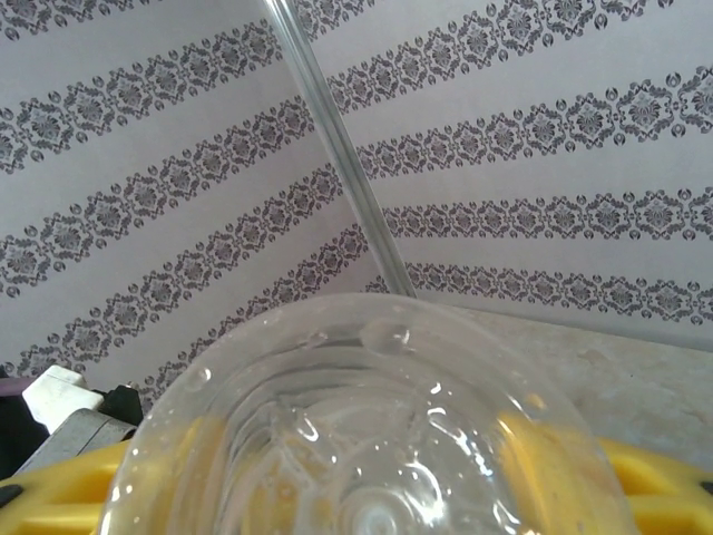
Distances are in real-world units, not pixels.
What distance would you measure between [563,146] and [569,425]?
583 millimetres

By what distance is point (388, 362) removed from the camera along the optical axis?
0.102 metres

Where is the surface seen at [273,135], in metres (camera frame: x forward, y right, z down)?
(0.778, -0.148, -0.243)

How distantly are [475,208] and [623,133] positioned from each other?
0.257 metres

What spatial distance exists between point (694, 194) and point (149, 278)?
2.406ft

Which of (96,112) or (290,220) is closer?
(96,112)

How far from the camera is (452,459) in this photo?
0.092 m

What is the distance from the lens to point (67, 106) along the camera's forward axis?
58.0 centimetres

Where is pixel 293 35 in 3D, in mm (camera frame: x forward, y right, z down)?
(766, -111, -417)

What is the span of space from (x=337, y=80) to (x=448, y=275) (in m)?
0.426

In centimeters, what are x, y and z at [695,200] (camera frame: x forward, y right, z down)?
(50.8, 39.7, -8.5)

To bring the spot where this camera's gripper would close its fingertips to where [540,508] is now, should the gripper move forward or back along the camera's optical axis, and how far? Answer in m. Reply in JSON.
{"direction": "back", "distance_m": 0.023}

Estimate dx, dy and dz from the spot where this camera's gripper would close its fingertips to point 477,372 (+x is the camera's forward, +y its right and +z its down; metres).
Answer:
(0.003, 0.026, -0.013)

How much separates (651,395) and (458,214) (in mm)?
393

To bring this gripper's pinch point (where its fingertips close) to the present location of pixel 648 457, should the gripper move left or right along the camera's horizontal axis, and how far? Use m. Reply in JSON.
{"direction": "right", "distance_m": 0.047}

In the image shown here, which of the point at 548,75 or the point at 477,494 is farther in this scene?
the point at 548,75

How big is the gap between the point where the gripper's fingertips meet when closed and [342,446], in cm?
0.5

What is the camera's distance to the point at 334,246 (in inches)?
34.75

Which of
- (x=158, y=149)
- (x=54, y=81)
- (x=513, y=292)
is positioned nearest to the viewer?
(x=54, y=81)

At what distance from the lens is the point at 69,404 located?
0.167 m

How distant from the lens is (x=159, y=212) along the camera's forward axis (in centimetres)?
66.7

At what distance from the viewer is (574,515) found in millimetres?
62

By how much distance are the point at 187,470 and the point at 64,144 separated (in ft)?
2.154

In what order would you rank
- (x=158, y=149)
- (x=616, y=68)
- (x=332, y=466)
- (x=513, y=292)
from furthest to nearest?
(x=513, y=292) → (x=158, y=149) → (x=616, y=68) → (x=332, y=466)

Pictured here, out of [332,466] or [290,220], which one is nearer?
[332,466]

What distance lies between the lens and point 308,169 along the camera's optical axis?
82.9 centimetres

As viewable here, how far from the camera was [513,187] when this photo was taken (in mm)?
668
